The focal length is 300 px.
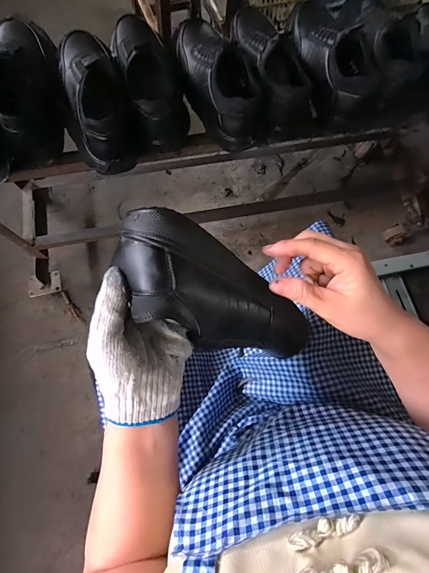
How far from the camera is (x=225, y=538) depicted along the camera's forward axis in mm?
219

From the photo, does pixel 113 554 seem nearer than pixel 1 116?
Yes

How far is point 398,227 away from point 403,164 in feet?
0.695

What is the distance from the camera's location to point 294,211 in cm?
110.6

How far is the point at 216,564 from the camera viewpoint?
20.5cm

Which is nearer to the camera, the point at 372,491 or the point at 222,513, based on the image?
the point at 372,491

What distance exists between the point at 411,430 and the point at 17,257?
1.116 m

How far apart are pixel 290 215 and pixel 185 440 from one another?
86.9 centimetres

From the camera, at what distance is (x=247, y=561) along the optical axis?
0.201m

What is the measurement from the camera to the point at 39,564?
1143mm

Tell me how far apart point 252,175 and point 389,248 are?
578 mm

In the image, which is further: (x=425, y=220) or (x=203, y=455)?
(x=425, y=220)

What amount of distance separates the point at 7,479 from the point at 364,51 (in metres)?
1.584

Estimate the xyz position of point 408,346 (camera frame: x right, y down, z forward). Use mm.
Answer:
(178, 55, 279)

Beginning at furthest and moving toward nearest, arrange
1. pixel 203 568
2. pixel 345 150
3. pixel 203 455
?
pixel 345 150 > pixel 203 455 > pixel 203 568

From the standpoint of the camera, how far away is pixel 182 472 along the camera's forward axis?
17.43 inches

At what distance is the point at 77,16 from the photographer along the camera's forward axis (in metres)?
1.166

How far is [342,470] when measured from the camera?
235mm

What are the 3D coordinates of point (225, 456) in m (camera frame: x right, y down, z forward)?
(0.011, 0.173, 0.310)

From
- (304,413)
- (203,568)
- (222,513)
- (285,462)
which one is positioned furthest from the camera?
(304,413)

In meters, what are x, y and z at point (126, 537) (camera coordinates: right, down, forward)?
(-0.083, 0.235, 0.286)

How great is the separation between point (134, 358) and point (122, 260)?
81 millimetres

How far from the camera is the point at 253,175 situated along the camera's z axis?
1.167 meters
